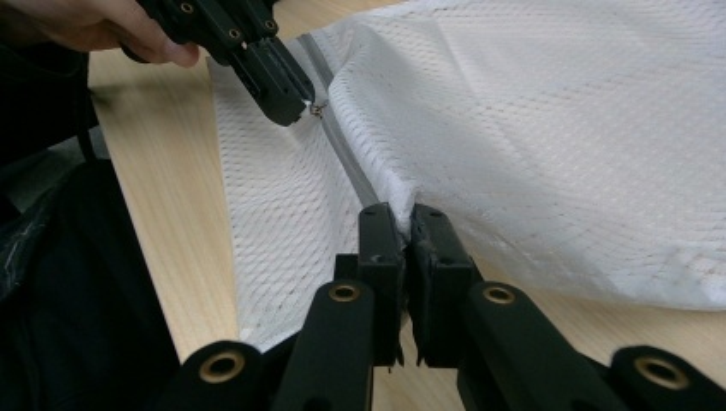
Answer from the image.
pixel 233,124 depth value: 25.4 centimetres
pixel 500,185 / pixel 451,83 distance: 9.5 centimetres
spatial distance pixel 603,240 to pixel 298,151: 16.5 centimetres
